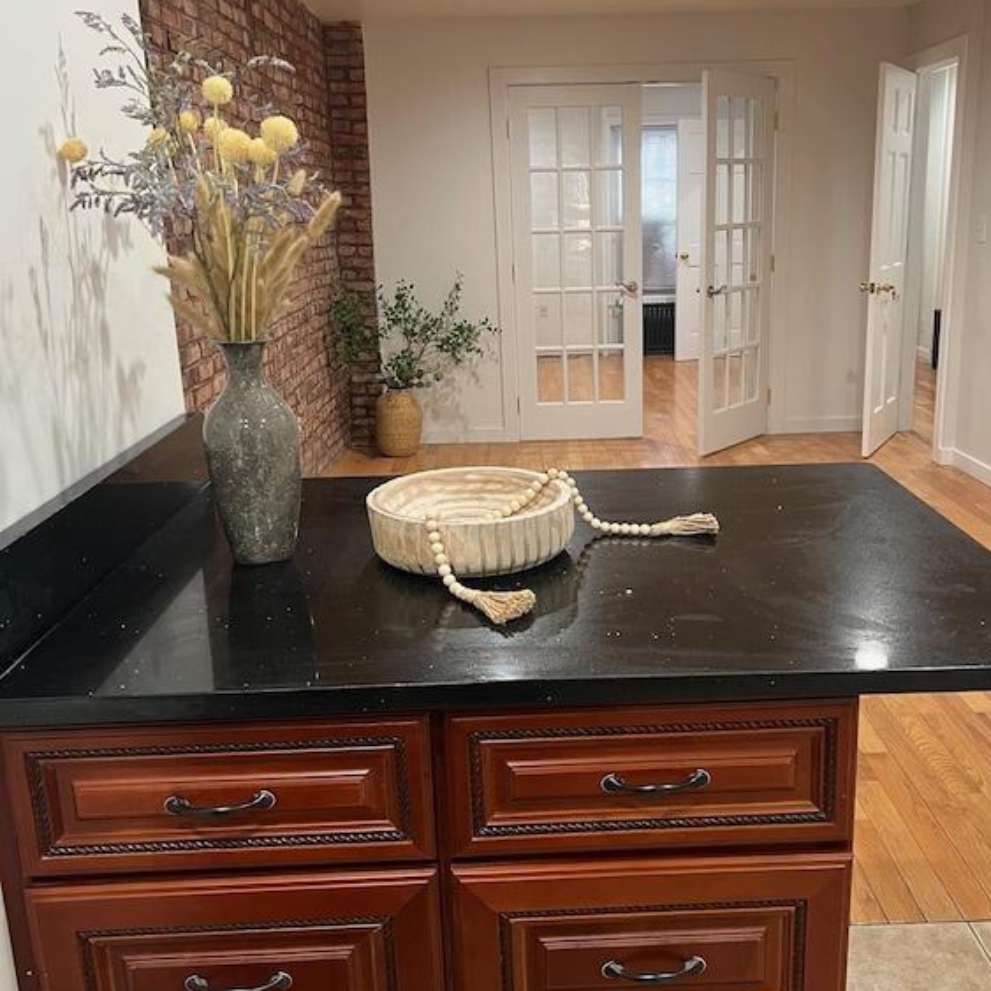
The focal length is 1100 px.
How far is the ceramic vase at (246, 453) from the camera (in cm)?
147.0
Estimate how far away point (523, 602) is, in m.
1.45
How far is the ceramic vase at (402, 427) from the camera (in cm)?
607.8
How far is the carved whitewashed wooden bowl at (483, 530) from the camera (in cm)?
141.5
